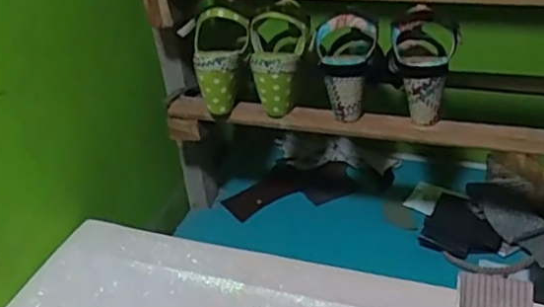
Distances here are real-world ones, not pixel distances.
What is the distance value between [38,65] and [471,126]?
21.77 inches

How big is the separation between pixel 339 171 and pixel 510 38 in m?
0.391

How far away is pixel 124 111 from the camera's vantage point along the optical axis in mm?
932

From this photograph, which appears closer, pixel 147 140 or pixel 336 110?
pixel 336 110

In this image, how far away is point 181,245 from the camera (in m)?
0.802

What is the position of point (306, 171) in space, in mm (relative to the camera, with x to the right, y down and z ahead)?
(65, 34, 1186)

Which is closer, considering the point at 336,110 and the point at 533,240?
the point at 336,110

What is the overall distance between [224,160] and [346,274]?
1.781 feet

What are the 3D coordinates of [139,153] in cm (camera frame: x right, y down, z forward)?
(-21.2, 0.0, 99.3)

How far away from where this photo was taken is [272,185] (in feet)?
3.905

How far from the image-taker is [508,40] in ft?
3.252

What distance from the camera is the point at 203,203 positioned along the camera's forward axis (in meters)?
1.096

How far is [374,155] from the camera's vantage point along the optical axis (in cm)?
120.9

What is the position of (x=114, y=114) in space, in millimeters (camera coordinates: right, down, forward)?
(-231, -58, 913)

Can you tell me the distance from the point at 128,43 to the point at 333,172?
48.0 cm

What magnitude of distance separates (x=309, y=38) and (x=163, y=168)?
35.3cm

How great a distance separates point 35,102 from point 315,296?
420mm

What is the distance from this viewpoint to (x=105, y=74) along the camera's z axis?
0.879m

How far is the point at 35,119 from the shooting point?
0.774m

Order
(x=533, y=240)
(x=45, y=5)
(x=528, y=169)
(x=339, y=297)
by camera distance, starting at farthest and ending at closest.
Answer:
1. (x=528, y=169)
2. (x=533, y=240)
3. (x=45, y=5)
4. (x=339, y=297)

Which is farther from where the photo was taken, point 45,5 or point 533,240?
point 533,240

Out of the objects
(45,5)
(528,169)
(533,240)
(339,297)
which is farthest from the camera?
(528,169)

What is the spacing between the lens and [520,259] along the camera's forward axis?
0.940 metres
